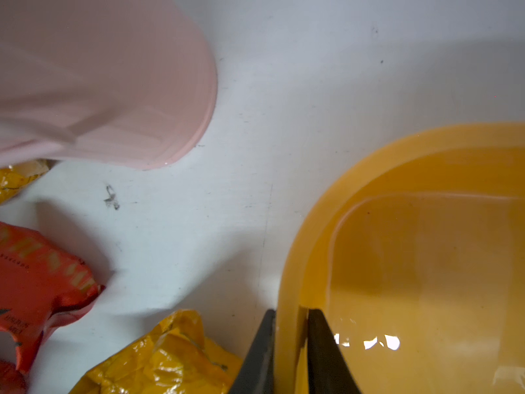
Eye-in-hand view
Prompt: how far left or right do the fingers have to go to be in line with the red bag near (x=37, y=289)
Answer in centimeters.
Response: left by 13.5

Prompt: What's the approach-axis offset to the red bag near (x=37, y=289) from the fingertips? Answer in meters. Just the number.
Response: 0.021

